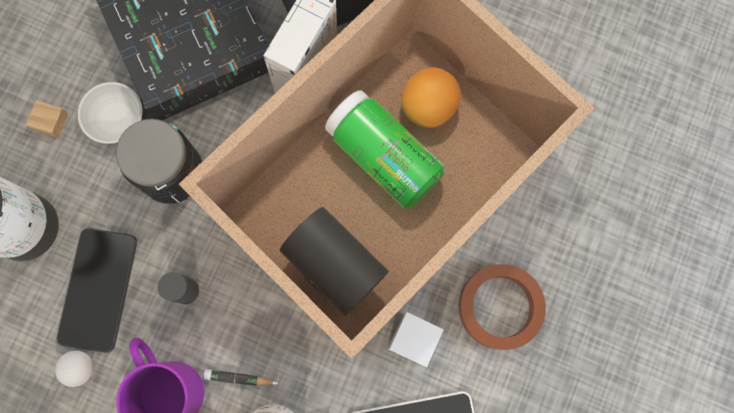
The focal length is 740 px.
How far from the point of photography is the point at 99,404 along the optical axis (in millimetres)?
905

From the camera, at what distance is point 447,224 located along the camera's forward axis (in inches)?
37.51

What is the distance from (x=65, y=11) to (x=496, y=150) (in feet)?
2.00

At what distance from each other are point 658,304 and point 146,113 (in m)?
0.71

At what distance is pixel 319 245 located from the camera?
0.84 m

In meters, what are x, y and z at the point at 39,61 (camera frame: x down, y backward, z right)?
(-0.193, -0.983, -0.437)

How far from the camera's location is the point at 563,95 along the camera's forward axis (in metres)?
0.81

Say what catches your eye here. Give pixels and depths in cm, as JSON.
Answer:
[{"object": "cube", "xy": [415, 339], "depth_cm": 88.0}, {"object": "ball", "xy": [74, 369], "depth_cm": 87.2}, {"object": "mug", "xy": [159, 385], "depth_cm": 90.7}, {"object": "phone", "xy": [97, 290], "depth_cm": 92.2}]

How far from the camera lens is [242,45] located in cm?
93.7

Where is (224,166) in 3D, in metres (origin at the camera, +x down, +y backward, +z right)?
(-0.044, -0.817, -0.158)

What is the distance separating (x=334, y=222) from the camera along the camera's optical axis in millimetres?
863

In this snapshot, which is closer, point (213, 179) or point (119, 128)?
point (213, 179)

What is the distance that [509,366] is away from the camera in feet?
3.03

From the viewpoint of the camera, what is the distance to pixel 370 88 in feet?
3.23

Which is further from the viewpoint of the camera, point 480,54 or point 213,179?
point 480,54

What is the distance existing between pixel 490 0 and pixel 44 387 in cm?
76.8

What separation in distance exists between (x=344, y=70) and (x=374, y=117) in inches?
2.68
